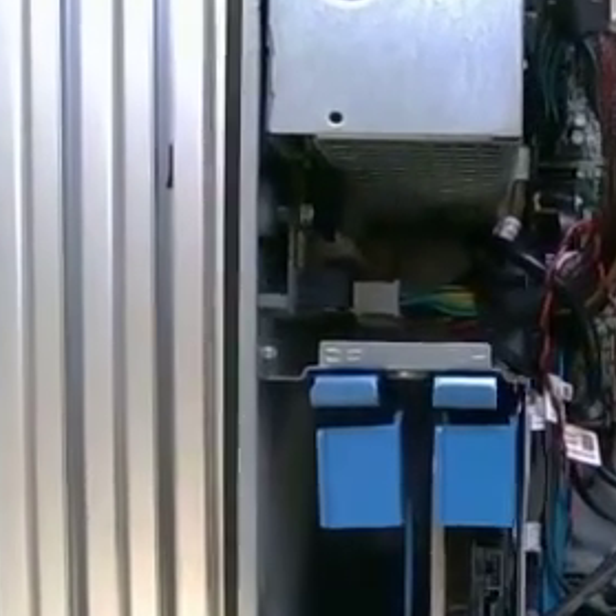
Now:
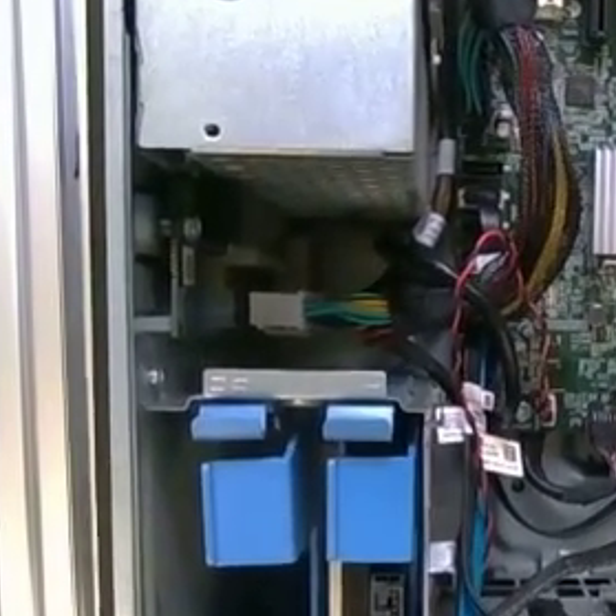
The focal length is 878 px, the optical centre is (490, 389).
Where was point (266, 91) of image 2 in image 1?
[385, 82]
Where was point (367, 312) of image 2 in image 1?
[456, 303]
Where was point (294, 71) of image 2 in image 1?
[411, 63]
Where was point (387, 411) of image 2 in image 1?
[491, 381]
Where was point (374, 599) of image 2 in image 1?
[475, 563]
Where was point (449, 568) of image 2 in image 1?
[535, 547]
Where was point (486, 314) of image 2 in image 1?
[571, 304]
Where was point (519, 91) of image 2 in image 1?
[601, 94]
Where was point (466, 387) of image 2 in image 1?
[549, 377]
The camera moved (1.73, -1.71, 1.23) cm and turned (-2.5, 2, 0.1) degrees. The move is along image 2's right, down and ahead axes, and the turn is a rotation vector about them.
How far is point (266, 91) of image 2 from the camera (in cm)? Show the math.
Match in image 1: (385, 82)
Lens distortion: small
Corrected for the turn = (385, 82) rotated by (2.5, -2, -0.1) degrees = (351, 37)
Shift in x = 351 - 266 = 85 px
Pixels from centre = 351 - 490 = -139 px
Depth = (focal length × move right - pixels from centre × move ahead) / shift = (878 × 1.73 - (-139) × 1.23) / 85 = (1518.94 - (-170.97)) / 85 = 1689.91 / 85 = 19.9 cm
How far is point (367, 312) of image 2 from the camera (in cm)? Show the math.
Match in image 1: (456, 303)
Lens distortion: small
Corrected for the turn = (456, 303) rotated by (2.5, -2, -0.1) degrees = (425, 264)
Shift in x = 425 - 367 = 58 px
Pixels from centre = 425 - 490 = -65 px
Depth = (focal length × move right - pixels from centre × move ahead) / shift = (878 × 1.73 - (-65) × 1.23) / 58 = (1518.94 - (-79.95)) / 58 = 1598.89 / 58 = 27.6 cm
